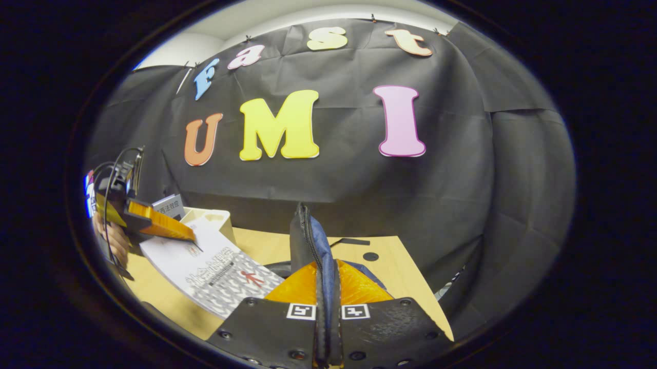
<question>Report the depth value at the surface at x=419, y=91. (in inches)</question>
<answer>About 16.3 inches.</answer>
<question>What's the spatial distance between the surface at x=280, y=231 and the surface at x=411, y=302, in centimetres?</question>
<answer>About 68.7 centimetres, straight-line.</answer>
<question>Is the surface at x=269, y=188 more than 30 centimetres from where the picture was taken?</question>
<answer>Yes</answer>
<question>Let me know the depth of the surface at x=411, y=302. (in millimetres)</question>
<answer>About 62 millimetres.</answer>
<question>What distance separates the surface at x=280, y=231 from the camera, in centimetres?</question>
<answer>Approximately 70.0 centimetres.</answer>
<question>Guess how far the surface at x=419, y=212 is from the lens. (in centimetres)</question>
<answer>Looks like 56.9 centimetres.</answer>
